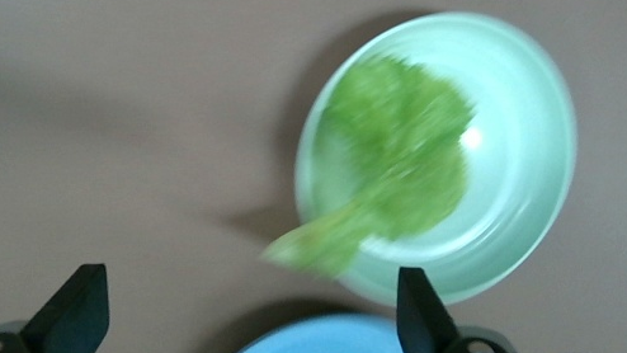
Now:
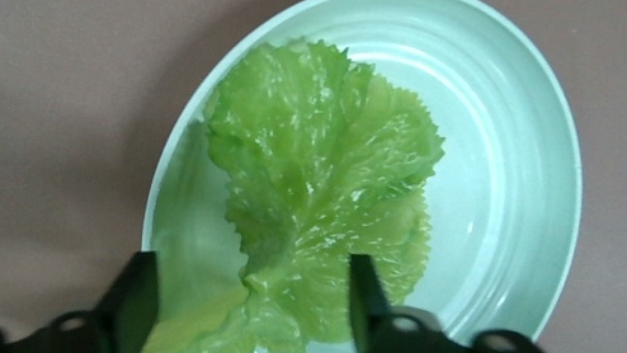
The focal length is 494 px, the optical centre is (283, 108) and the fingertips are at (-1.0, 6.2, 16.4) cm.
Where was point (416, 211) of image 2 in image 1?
[455, 155]
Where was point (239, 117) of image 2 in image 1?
[344, 105]
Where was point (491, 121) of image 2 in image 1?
[505, 93]
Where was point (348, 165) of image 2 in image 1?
[410, 128]
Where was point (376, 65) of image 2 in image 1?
[424, 65]
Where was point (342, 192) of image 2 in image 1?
[407, 145]
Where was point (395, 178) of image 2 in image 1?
[440, 135]
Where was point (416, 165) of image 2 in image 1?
[453, 126]
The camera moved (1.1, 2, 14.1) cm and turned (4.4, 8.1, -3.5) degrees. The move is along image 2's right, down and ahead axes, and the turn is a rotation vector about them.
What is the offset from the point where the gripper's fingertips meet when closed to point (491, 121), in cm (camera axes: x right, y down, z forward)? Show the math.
Match in image 1: (505, 93)
Lens distortion: small
Without the rotation = (505, 93) rotated by (-4.4, -8.1, 3.5) degrees = (425, 142)
Disparity in x = 425 - 491 = -66 px
Pixels from centre = 425 - 283 = 142 px
Depth = (focal length * move right - pixels from centre * move ahead) / disparity = (494 * 1.1 - 142 * 14.1) / (-66) = (543.4 - 2002.2) / (-66) = -1458.8 / (-66) = 22.1 cm
Right of the camera = (x - centre x) * depth / focal length = (491 - 283) * 22.1 / 494 = 9.3 cm
Down from the camera = (y - centre y) * depth / focal length = (121 - 108) * 22.1 / 494 = 0.6 cm
Offset = (right, down, depth) - fingertips = (9.3, 0.6, 22.1) - (-1.0, 6.2, 16.4) = (10.3, -5.6, 5.7) cm
Between the fingers? no
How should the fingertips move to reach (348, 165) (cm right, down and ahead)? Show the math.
Match in image 1: (410, 128)
Lens distortion: small, but the shift is too small to rely on once the turn is undone
Depth: about 17.2 cm
Right of the camera = (x - centre x) * depth / focal length = (348 - 283) * 17.2 / 494 = 2.3 cm
Down from the camera = (y - centre y) * depth / focal length = (165 - 108) * 17.2 / 494 = 2.0 cm
Offset = (right, down, depth) - fingertips = (2.3, 2.0, 17.2) - (-1.0, 6.2, 16.4) = (3.3, -4.2, 0.8) cm
Between the fingers? no
